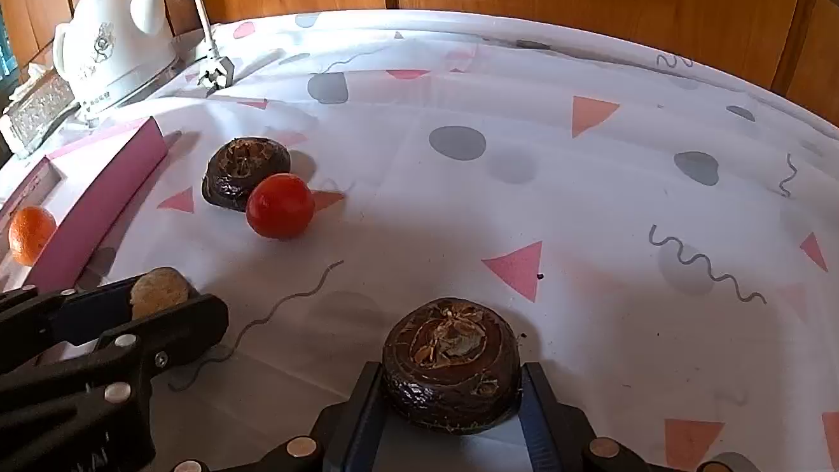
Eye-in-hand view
How wide must the gripper open to fit around the dark brown wrinkled fruit at pixel (451, 362) (mm)? -> Close to 38 mm.
Is the small red tomato nearer to the camera than the dark brown wrinkled fruit at pixel (451, 362), or the other way round? -> Looks like the dark brown wrinkled fruit.
